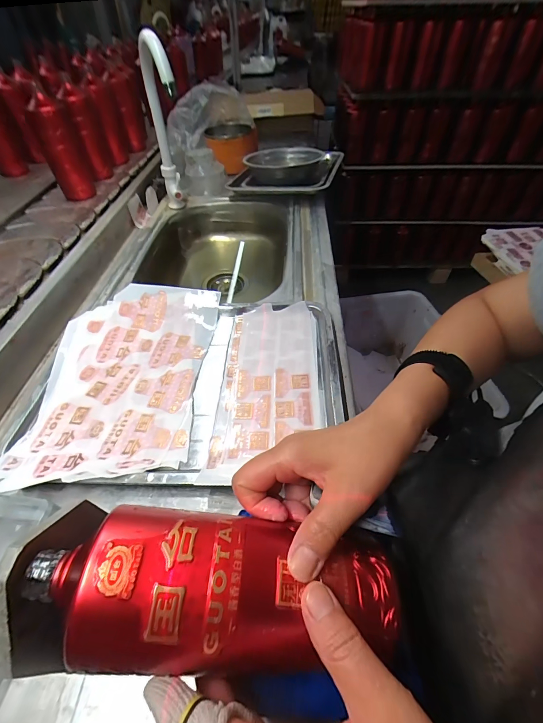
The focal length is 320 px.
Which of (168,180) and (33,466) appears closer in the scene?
(33,466)

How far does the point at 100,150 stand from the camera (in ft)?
2.981

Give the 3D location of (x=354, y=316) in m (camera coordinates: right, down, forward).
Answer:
(0.330, -0.180, 1.287)

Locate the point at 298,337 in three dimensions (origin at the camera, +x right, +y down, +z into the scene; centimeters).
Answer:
(4.0, -3.6, 47.9)

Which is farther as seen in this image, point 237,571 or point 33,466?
point 33,466

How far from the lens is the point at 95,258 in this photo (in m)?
0.664

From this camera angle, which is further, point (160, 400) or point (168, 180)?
point (168, 180)

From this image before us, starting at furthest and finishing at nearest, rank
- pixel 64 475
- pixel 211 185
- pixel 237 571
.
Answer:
pixel 211 185 → pixel 64 475 → pixel 237 571

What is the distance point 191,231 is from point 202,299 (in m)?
0.492

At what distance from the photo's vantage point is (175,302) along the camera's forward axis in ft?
1.698

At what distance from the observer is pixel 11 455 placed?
361 millimetres

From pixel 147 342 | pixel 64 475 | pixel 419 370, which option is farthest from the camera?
pixel 147 342

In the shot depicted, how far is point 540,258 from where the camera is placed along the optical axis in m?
0.280

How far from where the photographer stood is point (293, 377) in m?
0.424

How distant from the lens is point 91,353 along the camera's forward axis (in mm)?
472

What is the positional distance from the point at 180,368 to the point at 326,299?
0.258m

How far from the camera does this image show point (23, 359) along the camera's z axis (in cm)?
49.1

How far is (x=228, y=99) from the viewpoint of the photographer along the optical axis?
996 millimetres

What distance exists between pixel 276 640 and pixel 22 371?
509mm

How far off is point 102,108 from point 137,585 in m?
1.162

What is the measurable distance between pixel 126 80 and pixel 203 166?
18.01 inches

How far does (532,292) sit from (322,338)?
235 millimetres

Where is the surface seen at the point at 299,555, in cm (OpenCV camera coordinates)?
(1.6, 11.1, 18.4)
